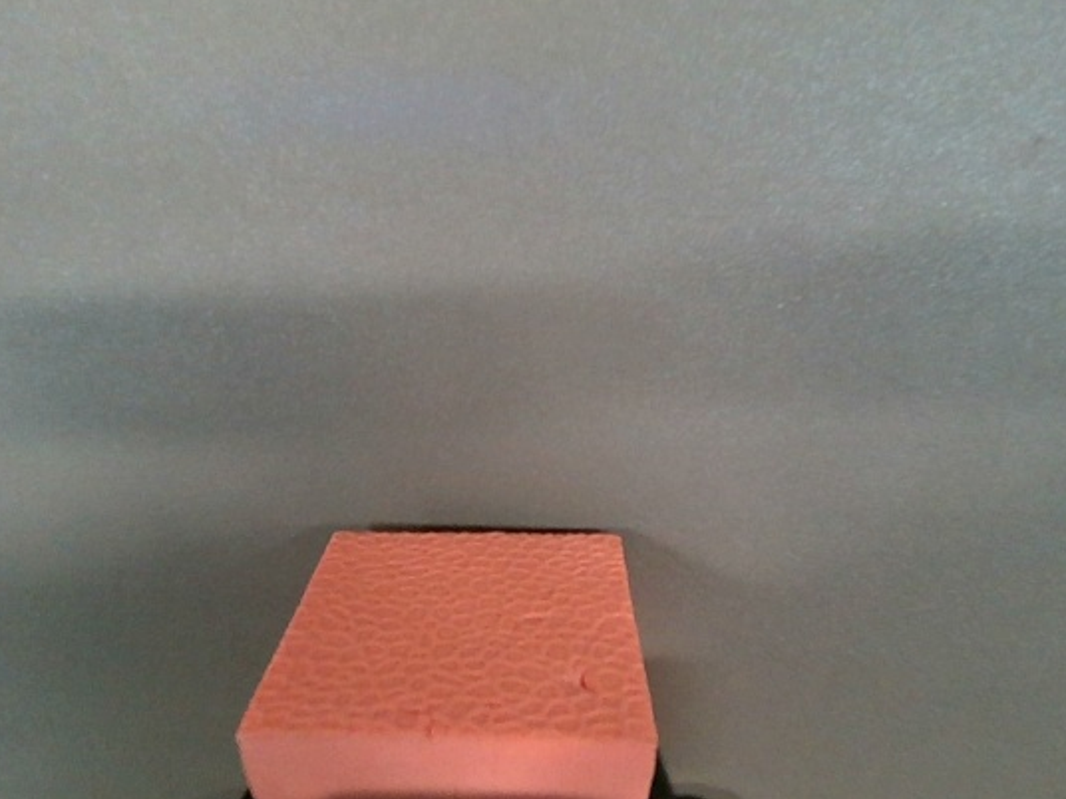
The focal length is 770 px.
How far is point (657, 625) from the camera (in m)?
0.17
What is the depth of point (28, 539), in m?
0.17
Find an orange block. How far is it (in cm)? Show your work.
Pixel: (448, 744)
Opposite edges: (239, 733), (655, 733)
Apparent span = 655 - 239 = 416 px
Physical span ≈ 6.0 cm
Depth = focal length · physical span / apparent span = 770 · 6.0 / 416 = 11.1 cm
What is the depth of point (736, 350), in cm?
15.3
